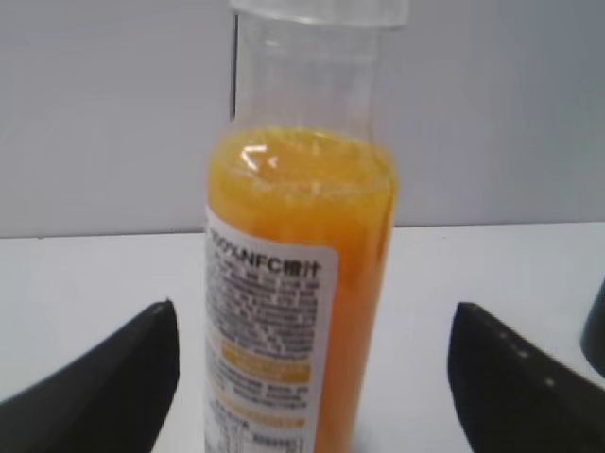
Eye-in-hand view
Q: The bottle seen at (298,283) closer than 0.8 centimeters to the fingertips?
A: no
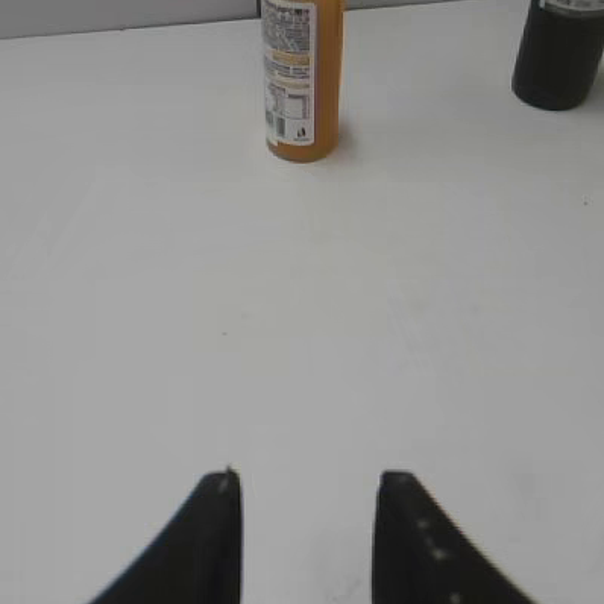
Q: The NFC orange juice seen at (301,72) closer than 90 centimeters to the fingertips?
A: yes
